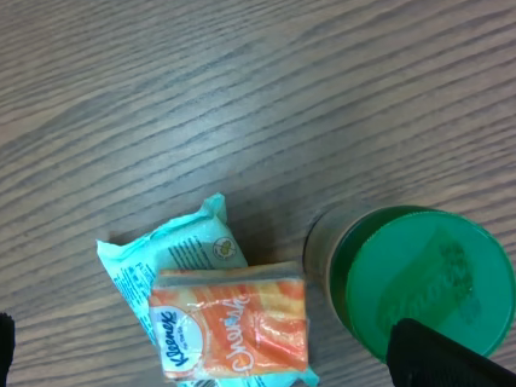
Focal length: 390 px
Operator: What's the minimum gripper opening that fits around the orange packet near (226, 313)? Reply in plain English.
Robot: About 2.0 inches across.
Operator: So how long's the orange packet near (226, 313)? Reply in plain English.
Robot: Around 2.9 inches, longest side.
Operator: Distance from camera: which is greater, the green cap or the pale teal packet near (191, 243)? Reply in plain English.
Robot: That's the pale teal packet.
